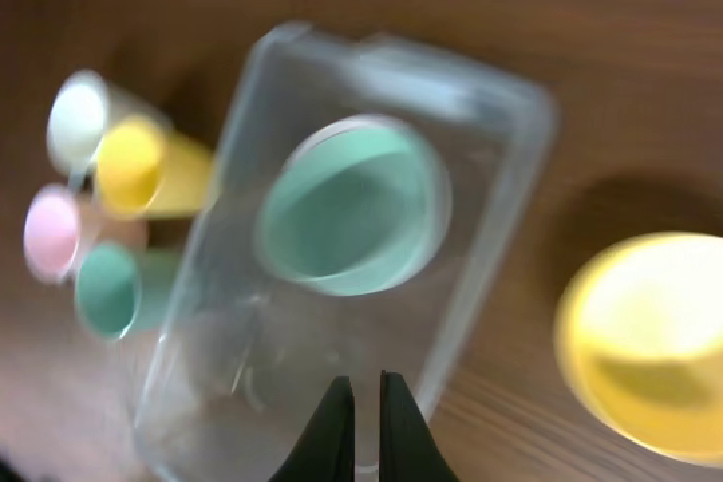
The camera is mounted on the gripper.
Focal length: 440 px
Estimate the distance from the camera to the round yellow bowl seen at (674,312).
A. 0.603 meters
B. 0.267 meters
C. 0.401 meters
B.
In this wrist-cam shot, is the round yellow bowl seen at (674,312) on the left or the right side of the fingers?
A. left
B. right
B.
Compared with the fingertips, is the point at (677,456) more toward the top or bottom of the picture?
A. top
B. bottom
B.
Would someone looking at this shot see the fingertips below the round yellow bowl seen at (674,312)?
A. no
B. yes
B.
